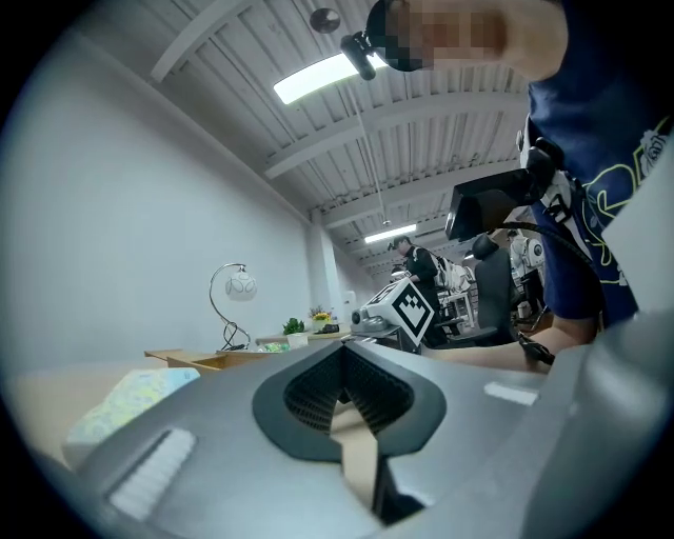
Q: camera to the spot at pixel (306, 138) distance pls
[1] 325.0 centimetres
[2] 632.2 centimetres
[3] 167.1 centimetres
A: 3
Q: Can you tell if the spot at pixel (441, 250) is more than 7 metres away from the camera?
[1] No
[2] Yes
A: 1
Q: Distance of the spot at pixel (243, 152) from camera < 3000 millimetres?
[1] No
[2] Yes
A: 2
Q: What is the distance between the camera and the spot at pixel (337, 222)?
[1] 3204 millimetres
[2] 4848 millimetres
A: 1
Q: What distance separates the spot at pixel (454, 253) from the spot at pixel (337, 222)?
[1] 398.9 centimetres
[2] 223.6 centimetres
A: 1
